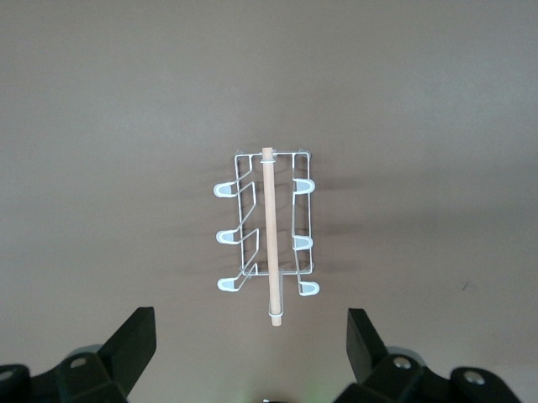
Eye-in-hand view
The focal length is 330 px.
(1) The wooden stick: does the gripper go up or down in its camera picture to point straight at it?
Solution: up
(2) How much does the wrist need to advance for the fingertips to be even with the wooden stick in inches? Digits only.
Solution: 10
